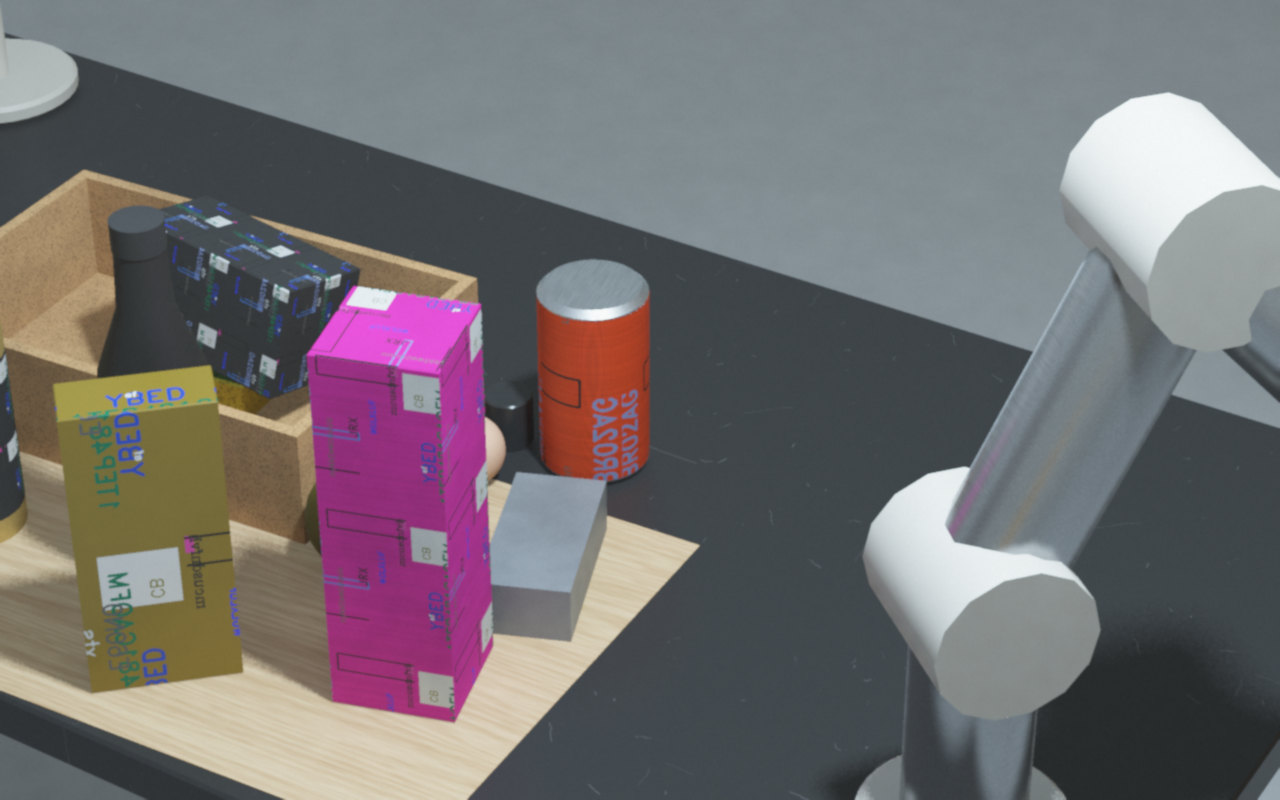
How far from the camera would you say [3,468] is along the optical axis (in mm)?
1718

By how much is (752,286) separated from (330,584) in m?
0.51

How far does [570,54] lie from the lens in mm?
3647

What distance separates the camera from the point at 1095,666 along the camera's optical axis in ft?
5.38

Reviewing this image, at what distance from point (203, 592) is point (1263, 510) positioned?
625mm

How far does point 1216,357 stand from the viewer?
10.042 ft

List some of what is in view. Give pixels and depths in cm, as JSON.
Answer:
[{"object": "box", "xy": [403, 500], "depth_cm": 152.7}, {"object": "block", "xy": [545, 554], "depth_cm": 167.0}]

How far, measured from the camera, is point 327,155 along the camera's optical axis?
2.14 meters

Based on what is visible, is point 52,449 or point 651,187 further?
point 651,187

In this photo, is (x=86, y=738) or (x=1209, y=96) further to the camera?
(x=1209, y=96)

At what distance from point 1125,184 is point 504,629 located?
50.4 centimetres

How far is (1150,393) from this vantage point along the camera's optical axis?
4.399 ft

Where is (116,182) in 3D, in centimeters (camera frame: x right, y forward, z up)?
(-34.1, 194.8, 14.2)

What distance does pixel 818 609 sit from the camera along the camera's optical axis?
1.68 meters

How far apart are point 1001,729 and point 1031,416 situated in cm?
16.4

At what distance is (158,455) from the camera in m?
1.55

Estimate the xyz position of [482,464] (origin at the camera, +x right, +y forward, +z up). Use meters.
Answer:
(-0.083, 1.580, -0.034)

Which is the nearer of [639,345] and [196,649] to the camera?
[196,649]
